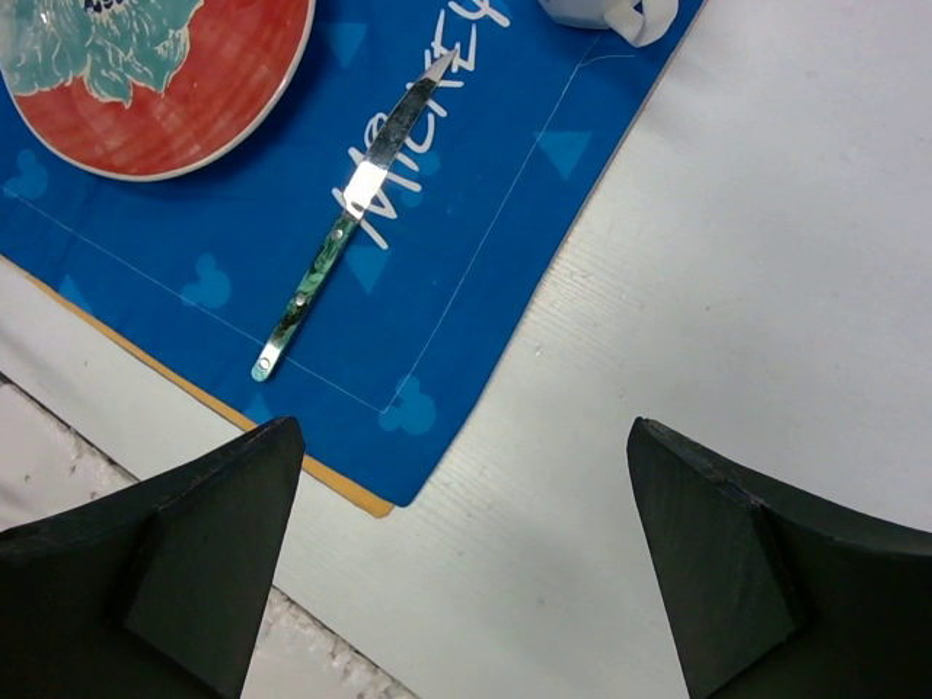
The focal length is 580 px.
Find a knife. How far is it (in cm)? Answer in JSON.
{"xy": [370, 175], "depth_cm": 35.0}
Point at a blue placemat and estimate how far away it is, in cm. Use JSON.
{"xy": [190, 262], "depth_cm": 36.9}
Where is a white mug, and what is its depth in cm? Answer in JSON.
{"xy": [642, 28], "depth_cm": 25.1}
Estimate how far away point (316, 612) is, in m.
0.35
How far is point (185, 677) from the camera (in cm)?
9.0
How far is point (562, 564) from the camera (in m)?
0.33
